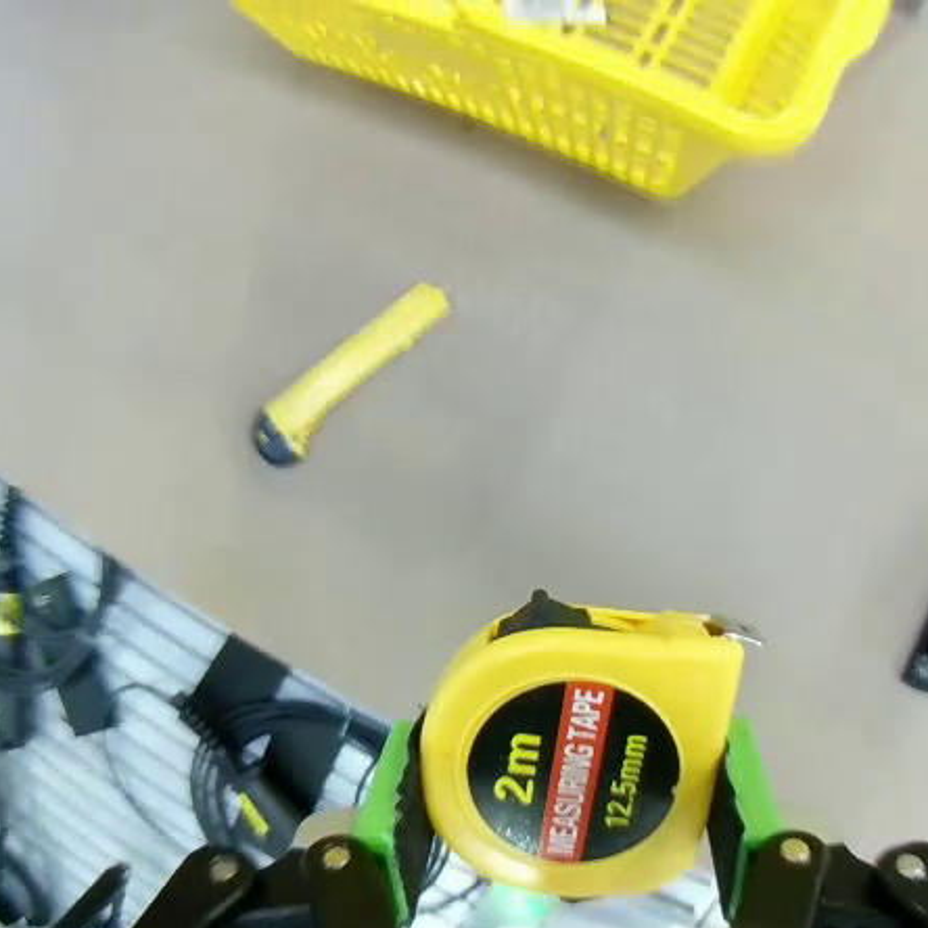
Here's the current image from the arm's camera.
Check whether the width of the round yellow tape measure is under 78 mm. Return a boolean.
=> true
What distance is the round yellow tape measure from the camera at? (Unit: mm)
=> 129 mm
